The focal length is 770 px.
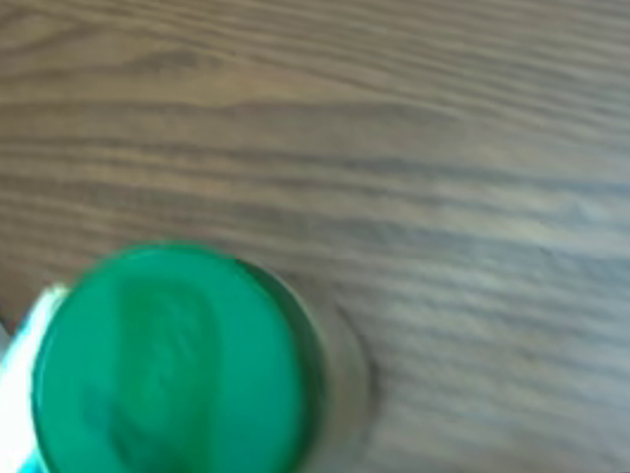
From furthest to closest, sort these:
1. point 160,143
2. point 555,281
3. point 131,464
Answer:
1. point 160,143
2. point 555,281
3. point 131,464

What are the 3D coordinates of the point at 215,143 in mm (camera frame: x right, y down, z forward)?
(-36, -33, 270)

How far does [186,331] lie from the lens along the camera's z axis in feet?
0.55

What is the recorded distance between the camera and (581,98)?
0.24 m

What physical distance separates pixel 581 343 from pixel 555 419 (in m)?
0.02

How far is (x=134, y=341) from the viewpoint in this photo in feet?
0.56

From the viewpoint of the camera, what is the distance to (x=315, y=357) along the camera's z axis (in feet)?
0.55

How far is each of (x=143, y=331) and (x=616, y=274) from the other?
0.452 feet

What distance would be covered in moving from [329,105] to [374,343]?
81mm

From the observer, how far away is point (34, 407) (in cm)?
17.4

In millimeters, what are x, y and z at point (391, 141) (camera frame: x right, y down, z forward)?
(24, -31, 255)

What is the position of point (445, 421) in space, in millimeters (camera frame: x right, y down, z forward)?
(38, 55, 233)

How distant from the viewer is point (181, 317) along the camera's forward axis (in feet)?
0.56

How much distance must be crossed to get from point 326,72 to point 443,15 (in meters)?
0.04

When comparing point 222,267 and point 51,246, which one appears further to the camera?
point 51,246

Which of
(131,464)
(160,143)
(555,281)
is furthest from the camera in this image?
(160,143)

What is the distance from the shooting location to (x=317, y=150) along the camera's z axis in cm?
26.0

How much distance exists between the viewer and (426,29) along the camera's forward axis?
0.26 m

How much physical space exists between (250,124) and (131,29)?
6.6cm

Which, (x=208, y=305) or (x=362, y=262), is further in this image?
(x=362, y=262)

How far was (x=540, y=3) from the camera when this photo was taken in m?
0.25

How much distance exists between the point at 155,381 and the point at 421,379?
9.7 cm
